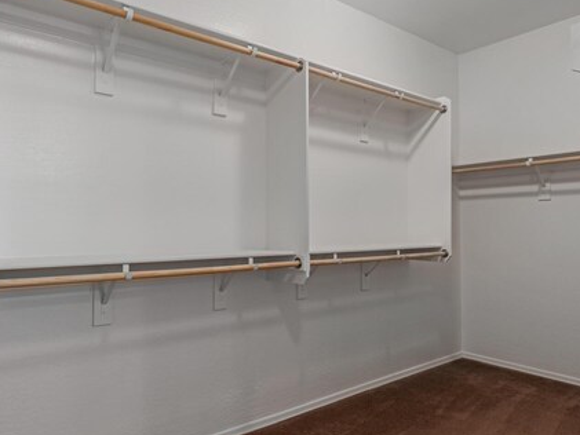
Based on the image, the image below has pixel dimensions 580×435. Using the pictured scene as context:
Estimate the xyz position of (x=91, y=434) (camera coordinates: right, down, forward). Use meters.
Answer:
(-0.86, 0.94, 1.95)

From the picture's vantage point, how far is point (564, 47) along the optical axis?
336cm

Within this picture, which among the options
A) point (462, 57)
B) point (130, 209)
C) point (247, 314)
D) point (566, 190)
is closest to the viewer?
point (130, 209)

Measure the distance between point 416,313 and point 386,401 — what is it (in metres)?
0.83

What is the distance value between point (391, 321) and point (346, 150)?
51.1 inches

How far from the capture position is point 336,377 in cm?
296

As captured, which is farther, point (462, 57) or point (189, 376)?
point (462, 57)

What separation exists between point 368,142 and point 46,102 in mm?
2079

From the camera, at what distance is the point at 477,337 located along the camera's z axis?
3911mm

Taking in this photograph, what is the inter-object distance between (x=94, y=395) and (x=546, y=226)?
128 inches

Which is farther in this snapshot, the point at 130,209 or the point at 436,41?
the point at 436,41

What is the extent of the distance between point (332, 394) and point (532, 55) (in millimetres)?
2954

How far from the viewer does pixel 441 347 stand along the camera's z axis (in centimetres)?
379

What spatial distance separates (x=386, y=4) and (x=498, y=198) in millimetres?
1803

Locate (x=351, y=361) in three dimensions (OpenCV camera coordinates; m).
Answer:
(0.41, 0.96, 3.06)

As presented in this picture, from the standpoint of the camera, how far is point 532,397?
122 inches

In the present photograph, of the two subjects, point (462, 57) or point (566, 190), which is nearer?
point (566, 190)

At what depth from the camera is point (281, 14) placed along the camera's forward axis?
2.69 meters

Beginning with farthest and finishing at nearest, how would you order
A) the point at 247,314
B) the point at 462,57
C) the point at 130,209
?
the point at 462,57, the point at 247,314, the point at 130,209

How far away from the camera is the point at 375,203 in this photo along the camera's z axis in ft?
10.7

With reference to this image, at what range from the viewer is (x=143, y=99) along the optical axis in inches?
83.8

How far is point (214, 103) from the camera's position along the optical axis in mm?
2371

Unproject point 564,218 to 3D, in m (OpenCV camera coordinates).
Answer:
(2.01, 0.00, 3.39)
